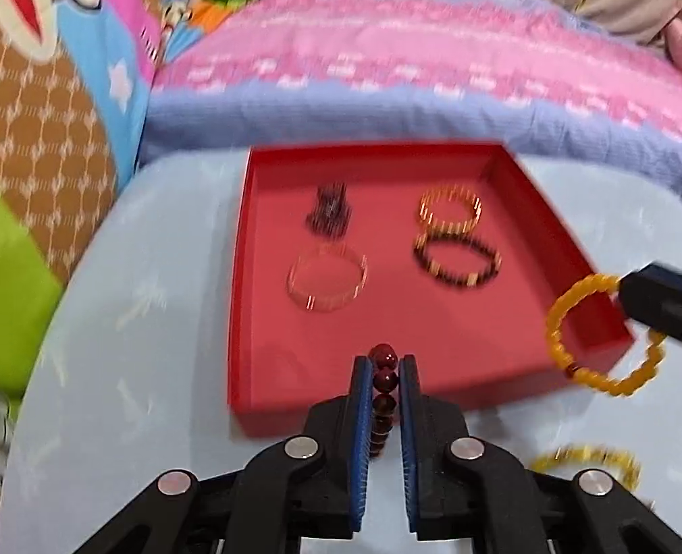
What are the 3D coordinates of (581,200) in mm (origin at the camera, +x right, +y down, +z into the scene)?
(252, -80, 381)

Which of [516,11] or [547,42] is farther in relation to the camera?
[516,11]

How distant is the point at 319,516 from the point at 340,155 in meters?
0.333

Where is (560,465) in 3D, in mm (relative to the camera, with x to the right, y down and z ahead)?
(130, 118, 209)

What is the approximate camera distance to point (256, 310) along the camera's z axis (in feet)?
0.954

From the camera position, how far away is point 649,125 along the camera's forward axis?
47.4 cm

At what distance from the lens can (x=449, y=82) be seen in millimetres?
493

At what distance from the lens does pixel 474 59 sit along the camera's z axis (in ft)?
1.868

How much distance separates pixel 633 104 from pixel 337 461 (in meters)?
0.730

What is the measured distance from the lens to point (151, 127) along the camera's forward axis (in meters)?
0.464

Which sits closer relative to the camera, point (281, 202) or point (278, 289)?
point (278, 289)

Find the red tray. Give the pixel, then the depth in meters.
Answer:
(263, 293), 0.300 meters

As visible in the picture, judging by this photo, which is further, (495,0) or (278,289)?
(495,0)

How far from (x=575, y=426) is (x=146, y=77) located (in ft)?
1.900

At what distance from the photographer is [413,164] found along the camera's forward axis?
1.231 ft

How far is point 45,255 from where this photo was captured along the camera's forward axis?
0.283 m

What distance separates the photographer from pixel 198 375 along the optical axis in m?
0.257

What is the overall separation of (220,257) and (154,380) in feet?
0.382
